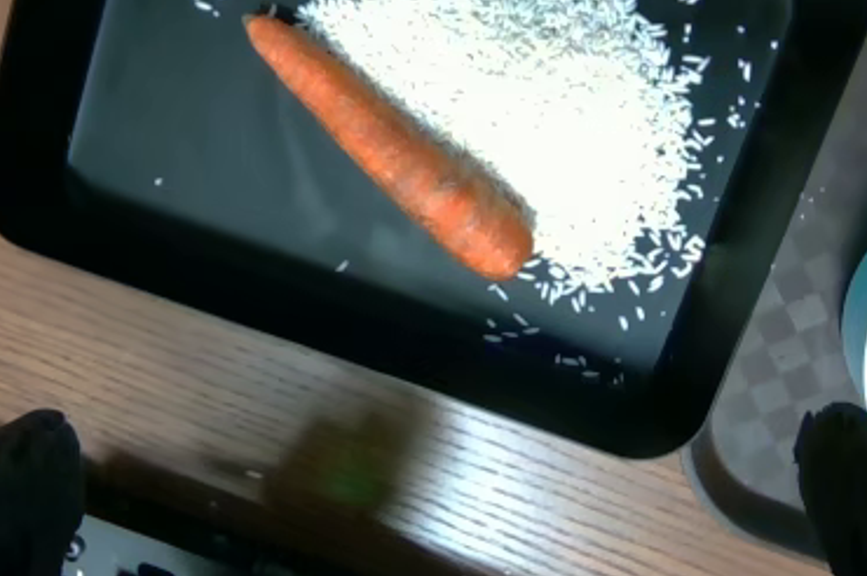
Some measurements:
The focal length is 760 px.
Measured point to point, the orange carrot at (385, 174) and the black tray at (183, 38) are ten centimetres apart.
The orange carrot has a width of three centimetres.
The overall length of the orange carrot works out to thirteen centimetres.
